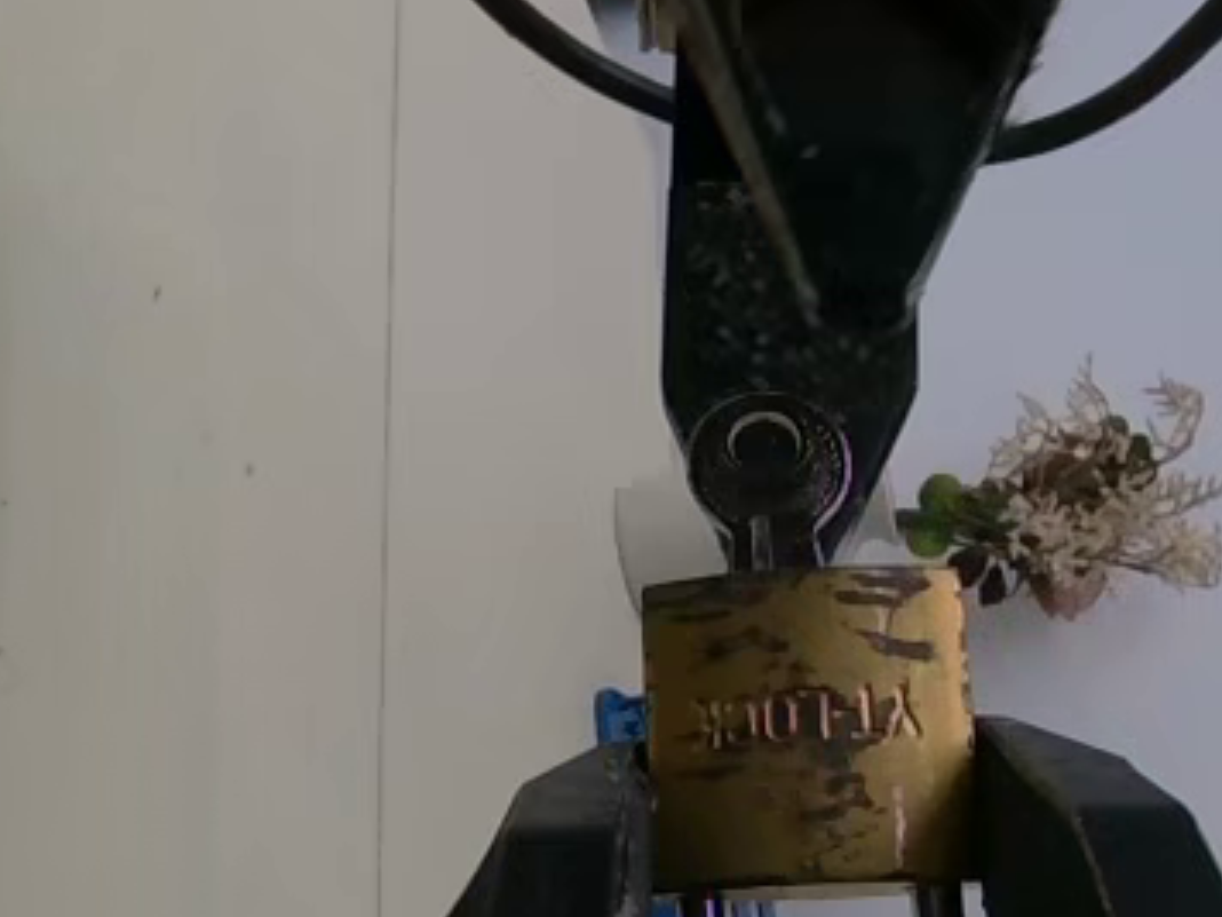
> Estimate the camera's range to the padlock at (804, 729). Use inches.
4
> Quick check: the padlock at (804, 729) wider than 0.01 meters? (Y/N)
Y
